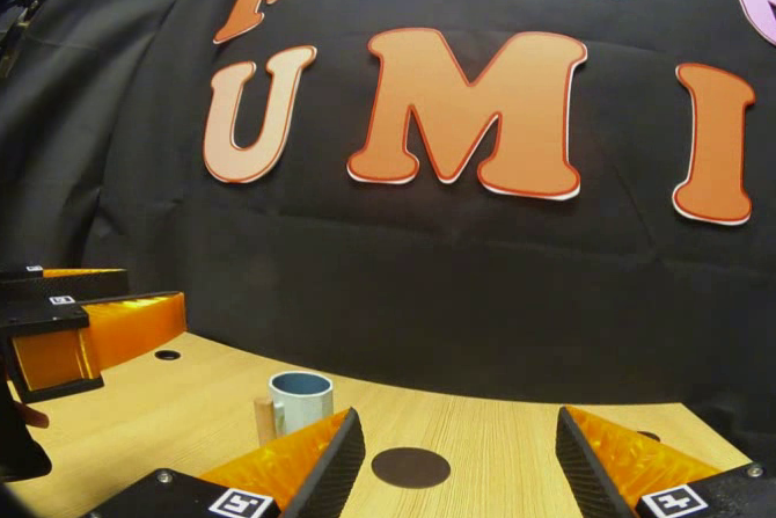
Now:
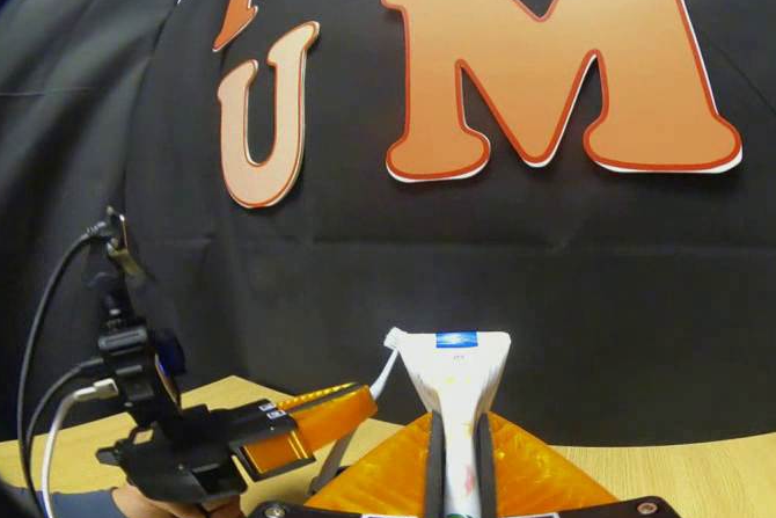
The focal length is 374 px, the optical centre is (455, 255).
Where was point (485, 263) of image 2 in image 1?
[401, 241]
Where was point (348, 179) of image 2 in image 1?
[315, 171]
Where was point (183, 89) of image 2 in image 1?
[178, 69]
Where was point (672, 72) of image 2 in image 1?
[547, 132]
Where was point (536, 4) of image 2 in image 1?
[471, 72]
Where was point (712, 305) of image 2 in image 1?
[549, 283]
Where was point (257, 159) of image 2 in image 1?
[241, 144]
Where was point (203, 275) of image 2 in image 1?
[166, 233]
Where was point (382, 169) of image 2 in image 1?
[343, 169]
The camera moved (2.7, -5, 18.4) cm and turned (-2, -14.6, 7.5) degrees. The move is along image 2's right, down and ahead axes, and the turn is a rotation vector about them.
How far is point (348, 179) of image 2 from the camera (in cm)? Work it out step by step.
Same point in image 1: (315, 171)
Lens distortion: too large to triangulate
Depth: about 41.2 cm
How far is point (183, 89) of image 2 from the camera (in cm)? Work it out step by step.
Same point in image 1: (178, 69)
Lens distortion: too large to triangulate
Depth: about 57.3 cm
